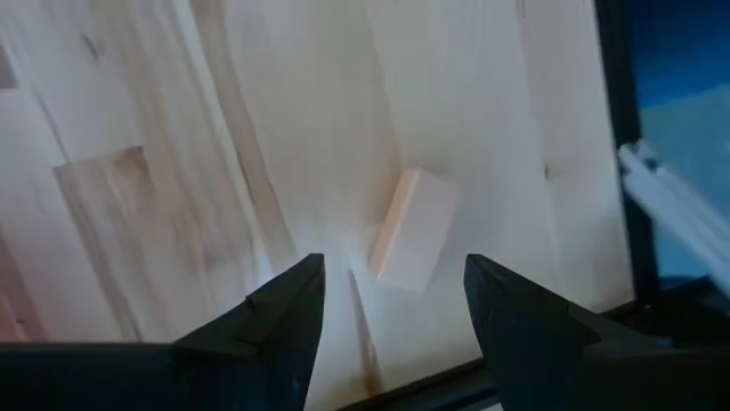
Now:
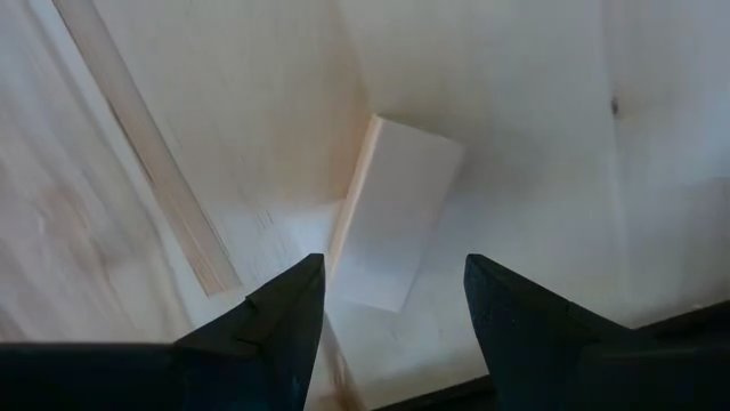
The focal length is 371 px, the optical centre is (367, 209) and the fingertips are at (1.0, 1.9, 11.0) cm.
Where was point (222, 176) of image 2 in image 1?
[304, 202]
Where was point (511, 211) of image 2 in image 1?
[487, 234]
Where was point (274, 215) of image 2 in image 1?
[333, 232]
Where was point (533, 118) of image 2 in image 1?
[499, 174]
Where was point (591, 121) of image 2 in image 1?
[533, 179]
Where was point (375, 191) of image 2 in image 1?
[408, 214]
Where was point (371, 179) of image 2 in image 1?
[406, 206]
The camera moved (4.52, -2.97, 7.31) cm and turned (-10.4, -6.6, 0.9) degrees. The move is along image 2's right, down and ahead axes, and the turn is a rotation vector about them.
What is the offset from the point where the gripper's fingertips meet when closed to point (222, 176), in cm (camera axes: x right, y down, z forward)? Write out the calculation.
In image 1: (304, 202)
Lens distortion: small
Without the rotation = (304, 202) rotated by (10.4, 6.6, -0.9) degrees = (346, 135)
Parallax in x = 346 − 222 = 124 px
Pixels from centre = 346 − 367 = -21 px
Depth = (focal length × move right − pixels from centre × move ahead) ÷ parallax = (371 × 4.52 − (-21) × 7.31) ÷ 124 = (1676.92 − (-153.51)) ÷ 124 = 1830.43 ÷ 124 = 14.8 cm
Right of the camera = (x − centre x) × depth ÷ focal length = (222 − 367) × 14.8 ÷ 371 = -5.8 cm
Down from the camera = (y − centre y) × depth ÷ focal length = (176 − 209) × 14.8 ÷ 371 = -1.3 cm
From the fingertips = (right, down, depth) − fingertips = (-5.8, -1.3, 14.8) − (1.0, 1.9, 11.0) = (-6.8, -3.2, 3.8) cm
Between the fingers? no
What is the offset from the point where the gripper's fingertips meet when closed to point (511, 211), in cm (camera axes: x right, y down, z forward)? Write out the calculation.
In image 1: (487, 234)
Lens distortion: small
Without the rotation = (487, 234) rotated by (10.4, 6.6, -0.9) degrees = (537, 164)
Parallax in y = 164 − 211 = -47 px
Pixels from centre = 164 − 209 = -45 px
Depth = (focal length × move down − pixels from centre × move ahead) ÷ parallax = (371 × (-2.97) − (-45) × 7.31) ÷ (-47) = (-1101.87 − (-328.95)) ÷ (-47) = -772.92 ÷ (-47) = 16.4 cm
Right of the camera = (x − centre x) × depth ÷ focal length = (511 − 367) × 16.4 ÷ 371 = 6.4 cm
Down from the camera = (y − centre y) × depth ÷ focal length = (211 − 209) × 16.4 ÷ 371 = 0.1 cm
From the fingertips = (right, down, depth) − fingertips = (6.4, 0.1, 16.4) − (1.0, 1.9, 11.0) = (5.4, -1.8, 5.4) cm
Between the fingers? no
